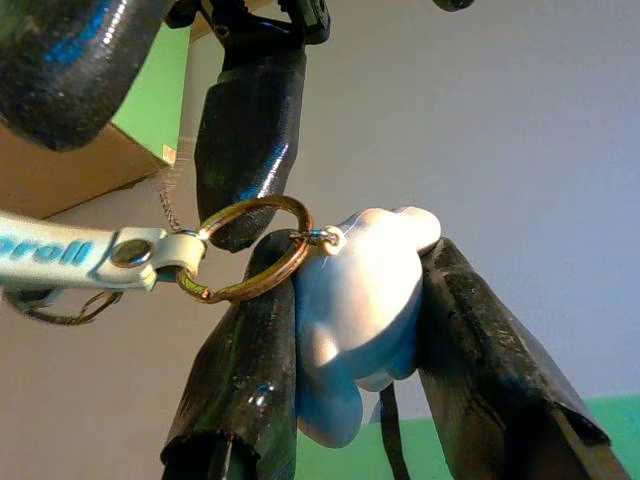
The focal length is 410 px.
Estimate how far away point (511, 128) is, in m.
0.475
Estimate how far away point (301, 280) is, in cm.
7.8
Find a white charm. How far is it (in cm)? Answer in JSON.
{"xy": [360, 309], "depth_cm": 7.2}
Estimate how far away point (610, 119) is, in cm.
43.2
